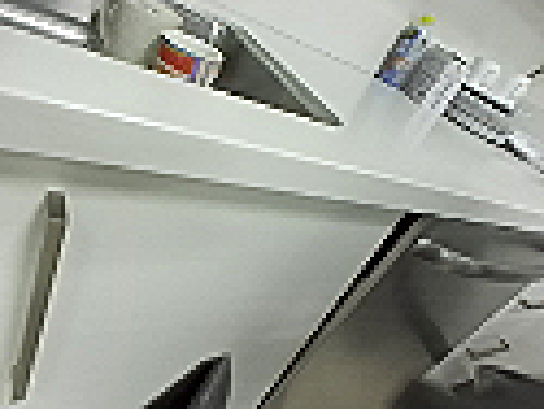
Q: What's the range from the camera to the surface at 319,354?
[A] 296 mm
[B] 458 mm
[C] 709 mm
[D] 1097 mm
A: C
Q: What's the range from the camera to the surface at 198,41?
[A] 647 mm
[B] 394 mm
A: A
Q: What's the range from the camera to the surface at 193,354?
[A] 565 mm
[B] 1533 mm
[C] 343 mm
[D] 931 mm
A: A
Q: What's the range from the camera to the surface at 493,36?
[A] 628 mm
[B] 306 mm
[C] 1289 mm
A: C
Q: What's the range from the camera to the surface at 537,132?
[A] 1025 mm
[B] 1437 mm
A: B
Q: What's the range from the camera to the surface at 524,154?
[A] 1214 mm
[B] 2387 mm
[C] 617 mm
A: A
